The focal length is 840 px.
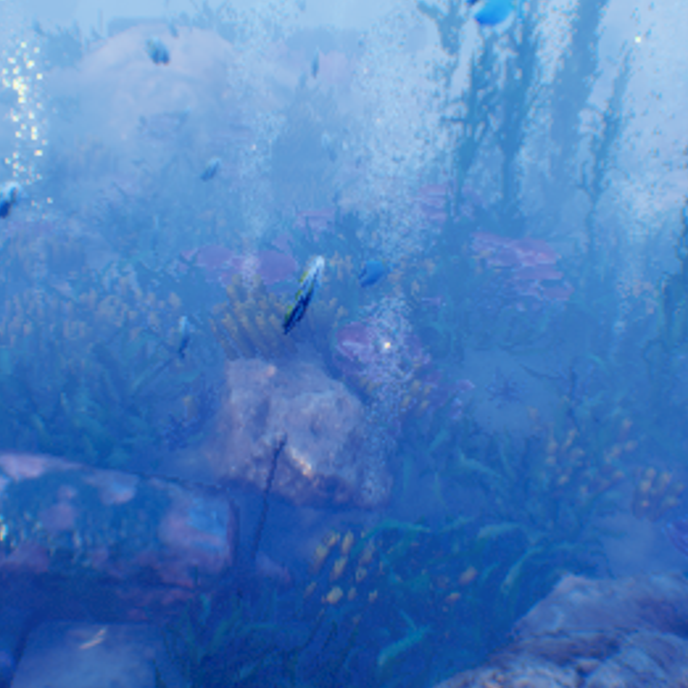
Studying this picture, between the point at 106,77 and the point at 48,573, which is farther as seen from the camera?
the point at 106,77

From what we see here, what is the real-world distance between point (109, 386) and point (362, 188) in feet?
37.2

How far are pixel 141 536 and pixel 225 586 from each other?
0.96 meters

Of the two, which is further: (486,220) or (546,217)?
(546,217)

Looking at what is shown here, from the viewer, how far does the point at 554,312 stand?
1384 centimetres

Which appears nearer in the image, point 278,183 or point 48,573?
point 48,573

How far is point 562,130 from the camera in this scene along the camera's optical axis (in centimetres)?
1631

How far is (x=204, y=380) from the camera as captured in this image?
10.9 m

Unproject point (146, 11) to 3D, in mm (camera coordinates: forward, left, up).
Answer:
(45347, 10925, 18357)

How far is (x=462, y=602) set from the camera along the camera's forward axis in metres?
9.09

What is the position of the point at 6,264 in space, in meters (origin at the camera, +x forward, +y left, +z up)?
(15.10, 6.15, 1.47)

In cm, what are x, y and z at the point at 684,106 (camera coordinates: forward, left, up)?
(2845, -1143, 807)

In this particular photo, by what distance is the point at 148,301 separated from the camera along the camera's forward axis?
44.7ft

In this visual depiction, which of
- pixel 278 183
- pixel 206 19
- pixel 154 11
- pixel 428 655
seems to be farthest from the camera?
pixel 154 11

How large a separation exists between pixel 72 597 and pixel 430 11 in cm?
1237

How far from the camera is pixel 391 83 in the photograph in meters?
28.6

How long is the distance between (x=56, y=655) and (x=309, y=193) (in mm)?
14332

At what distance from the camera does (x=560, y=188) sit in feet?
54.7

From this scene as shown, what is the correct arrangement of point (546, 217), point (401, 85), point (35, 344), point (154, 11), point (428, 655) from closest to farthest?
1. point (428, 655)
2. point (35, 344)
3. point (546, 217)
4. point (401, 85)
5. point (154, 11)

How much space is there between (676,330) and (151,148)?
44.6ft

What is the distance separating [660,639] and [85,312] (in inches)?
395

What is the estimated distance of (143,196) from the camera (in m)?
19.2

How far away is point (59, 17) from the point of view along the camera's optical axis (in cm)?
3463
